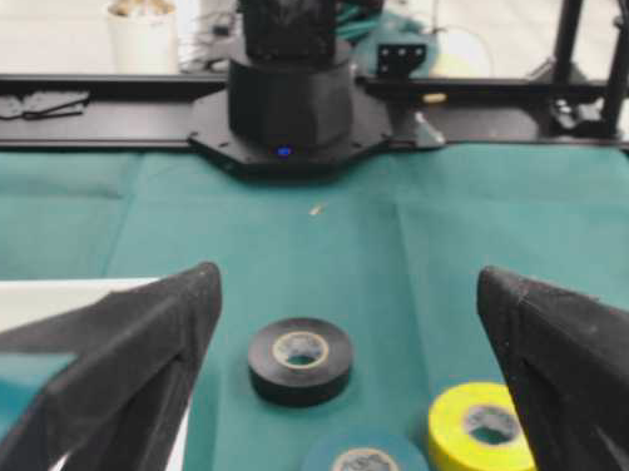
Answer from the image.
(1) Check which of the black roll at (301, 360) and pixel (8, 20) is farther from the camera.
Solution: pixel (8, 20)
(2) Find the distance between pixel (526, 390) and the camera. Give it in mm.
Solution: 144 millimeters
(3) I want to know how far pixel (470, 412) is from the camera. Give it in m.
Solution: 0.486 meters
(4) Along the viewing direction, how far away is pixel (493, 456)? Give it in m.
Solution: 0.453 meters
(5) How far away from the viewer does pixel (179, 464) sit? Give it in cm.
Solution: 41.7 centimeters
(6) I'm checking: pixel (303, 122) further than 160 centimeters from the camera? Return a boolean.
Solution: false
